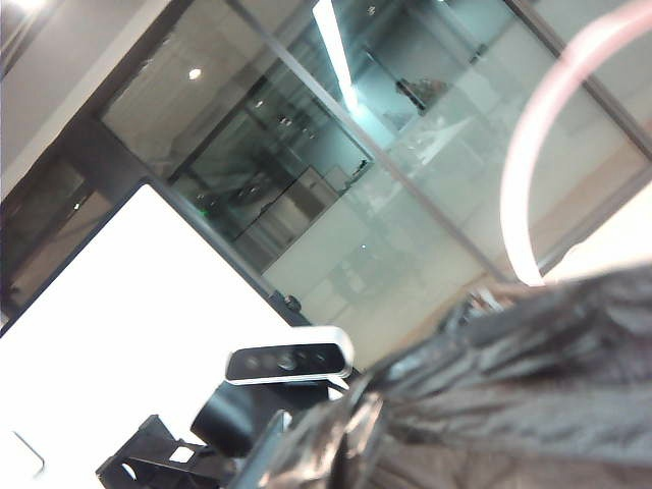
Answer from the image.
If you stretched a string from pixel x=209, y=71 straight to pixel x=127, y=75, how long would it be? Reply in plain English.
It's about 0.50 metres.
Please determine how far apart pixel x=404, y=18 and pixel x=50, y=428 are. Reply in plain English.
I'd say 2.73 metres.
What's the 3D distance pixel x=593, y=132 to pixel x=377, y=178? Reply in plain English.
Somewhere around 1.26 metres.
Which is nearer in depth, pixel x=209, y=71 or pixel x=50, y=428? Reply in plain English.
That's pixel x=50, y=428.
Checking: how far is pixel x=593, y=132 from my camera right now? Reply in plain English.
Close to 2.69 metres.
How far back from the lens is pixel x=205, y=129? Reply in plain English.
3.18 metres.
